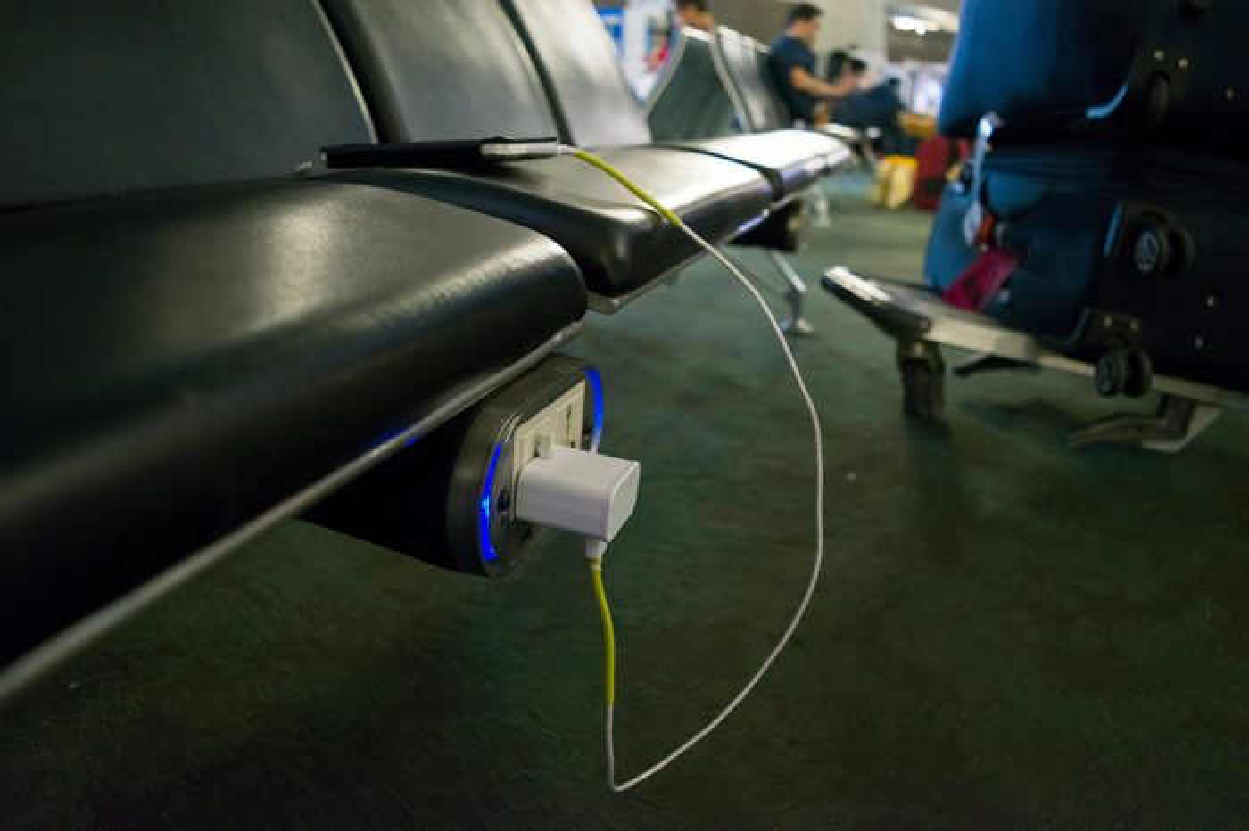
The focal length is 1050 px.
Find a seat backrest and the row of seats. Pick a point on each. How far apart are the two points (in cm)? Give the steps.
Seat backrest: at (691, 93), depth ≈ 363.1 cm
Row of seats: at (730, 95), depth ≈ 335.8 cm
Offset in the image plane ≈ 14.1 cm
Depth offset = 363.1 - 335.8 = 27.3 cm
Distance = √(offset in the image plane² + depth offset²) = √(14.1² + 27.3²) = 30.7 cm
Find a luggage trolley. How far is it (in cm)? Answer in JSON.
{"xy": [1023, 353], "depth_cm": 176.0}
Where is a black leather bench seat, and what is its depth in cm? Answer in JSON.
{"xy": [605, 209], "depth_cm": 97.4}
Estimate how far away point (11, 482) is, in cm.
60.2
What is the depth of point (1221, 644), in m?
1.331
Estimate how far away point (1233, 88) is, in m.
1.464
